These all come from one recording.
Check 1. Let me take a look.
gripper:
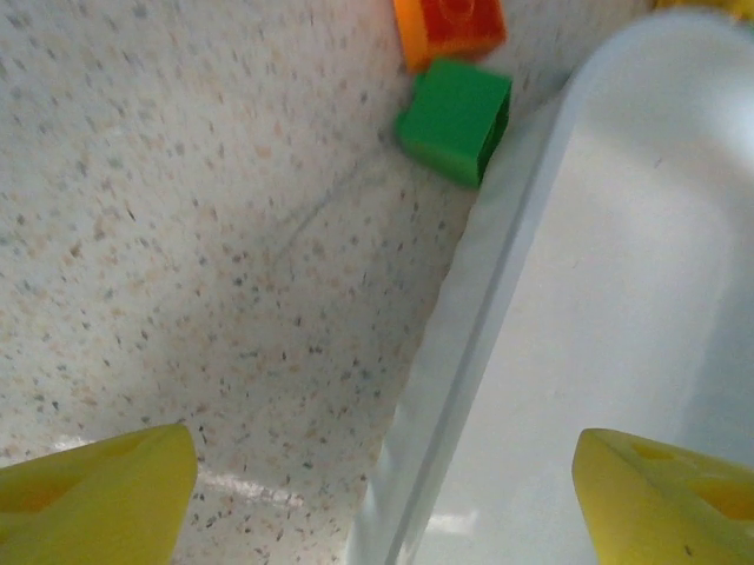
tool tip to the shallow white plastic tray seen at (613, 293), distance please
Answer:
157 millimeters
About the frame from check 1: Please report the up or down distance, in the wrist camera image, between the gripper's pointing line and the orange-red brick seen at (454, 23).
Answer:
81 millimeters up
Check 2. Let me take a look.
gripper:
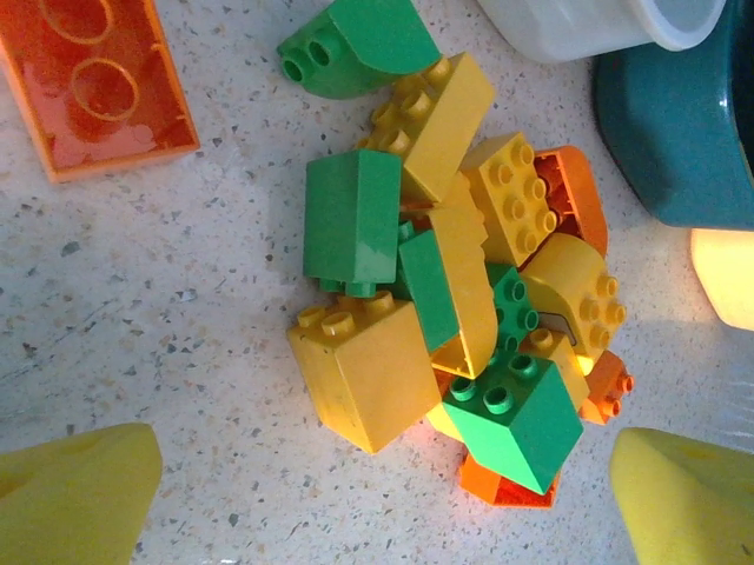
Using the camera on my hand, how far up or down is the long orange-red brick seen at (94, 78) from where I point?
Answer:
67 millimeters up
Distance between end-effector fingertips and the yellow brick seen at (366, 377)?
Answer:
43 millimeters
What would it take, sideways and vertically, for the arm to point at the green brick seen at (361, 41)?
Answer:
7 millimeters left and 75 millimeters up
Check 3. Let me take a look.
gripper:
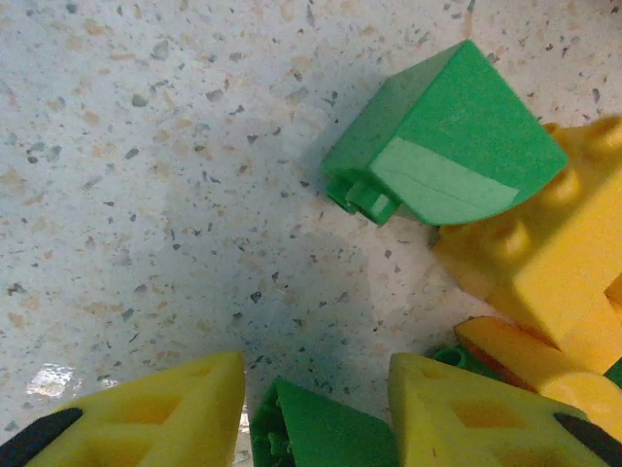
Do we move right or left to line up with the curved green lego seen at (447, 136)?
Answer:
Right
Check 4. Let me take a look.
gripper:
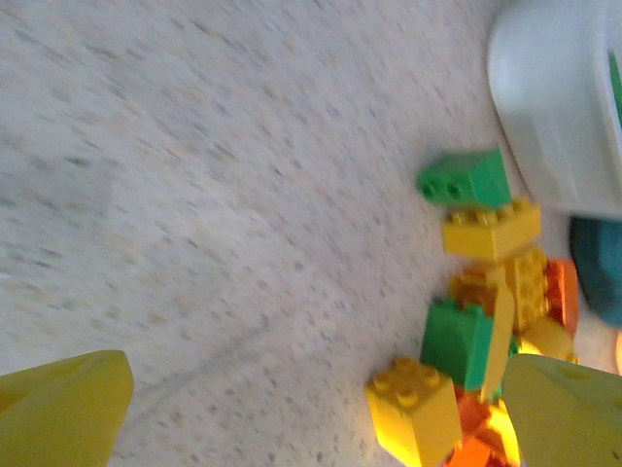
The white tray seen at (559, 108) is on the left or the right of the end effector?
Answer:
Right
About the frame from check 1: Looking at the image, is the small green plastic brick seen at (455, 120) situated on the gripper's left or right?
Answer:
Right
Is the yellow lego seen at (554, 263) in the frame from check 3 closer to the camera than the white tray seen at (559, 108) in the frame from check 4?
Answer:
Yes
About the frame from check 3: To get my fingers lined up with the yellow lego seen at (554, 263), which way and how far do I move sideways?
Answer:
48 millimeters right
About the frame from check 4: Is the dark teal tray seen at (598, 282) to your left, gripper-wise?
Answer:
No
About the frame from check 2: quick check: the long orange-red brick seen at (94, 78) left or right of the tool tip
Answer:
Left
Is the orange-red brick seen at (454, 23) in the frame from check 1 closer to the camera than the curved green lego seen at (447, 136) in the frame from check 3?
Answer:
No
